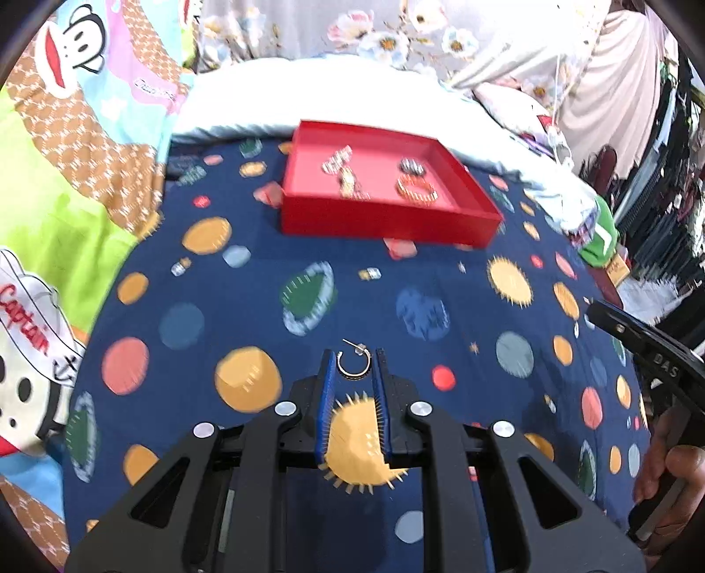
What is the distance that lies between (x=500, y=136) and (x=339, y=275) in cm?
81.7

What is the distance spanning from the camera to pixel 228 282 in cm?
21.8

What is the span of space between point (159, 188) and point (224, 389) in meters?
0.334

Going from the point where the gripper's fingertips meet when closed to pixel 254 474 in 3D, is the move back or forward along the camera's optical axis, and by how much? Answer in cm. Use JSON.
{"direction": "back", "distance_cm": 8.0}

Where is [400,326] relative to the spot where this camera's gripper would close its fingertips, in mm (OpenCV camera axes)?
(40, -1, 91)

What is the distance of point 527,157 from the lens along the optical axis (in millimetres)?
616

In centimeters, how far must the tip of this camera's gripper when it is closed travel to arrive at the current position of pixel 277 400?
7.5

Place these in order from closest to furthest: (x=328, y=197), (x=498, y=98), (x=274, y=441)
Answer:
(x=274, y=441) → (x=328, y=197) → (x=498, y=98)

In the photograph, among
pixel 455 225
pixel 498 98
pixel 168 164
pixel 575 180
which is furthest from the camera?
pixel 498 98

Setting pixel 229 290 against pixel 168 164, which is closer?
pixel 229 290

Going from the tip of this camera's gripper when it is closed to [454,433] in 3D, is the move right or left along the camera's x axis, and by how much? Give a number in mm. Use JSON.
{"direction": "right", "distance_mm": 29}

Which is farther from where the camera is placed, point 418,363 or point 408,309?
point 408,309

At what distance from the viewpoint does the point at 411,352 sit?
0.208m

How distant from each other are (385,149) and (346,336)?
35.7 cm

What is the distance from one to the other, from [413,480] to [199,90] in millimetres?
877

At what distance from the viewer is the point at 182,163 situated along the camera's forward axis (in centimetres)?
41.9

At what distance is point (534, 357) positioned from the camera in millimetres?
221

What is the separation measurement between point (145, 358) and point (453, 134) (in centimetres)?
66.0

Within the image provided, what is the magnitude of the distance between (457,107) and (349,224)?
0.947 meters

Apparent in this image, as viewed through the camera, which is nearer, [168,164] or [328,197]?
[328,197]

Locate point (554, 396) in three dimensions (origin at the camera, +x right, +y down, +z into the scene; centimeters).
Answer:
(19.9, 10.8, 19.6)

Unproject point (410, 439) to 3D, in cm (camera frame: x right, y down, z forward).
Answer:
(1.7, 4.5, 6.9)

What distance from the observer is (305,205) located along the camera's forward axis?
0.236m

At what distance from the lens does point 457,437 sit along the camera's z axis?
0.064 metres

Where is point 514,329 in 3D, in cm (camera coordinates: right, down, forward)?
(16.5, 4.3, 23.9)

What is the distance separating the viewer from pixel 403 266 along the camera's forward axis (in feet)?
0.865

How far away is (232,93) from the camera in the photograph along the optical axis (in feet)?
1.539
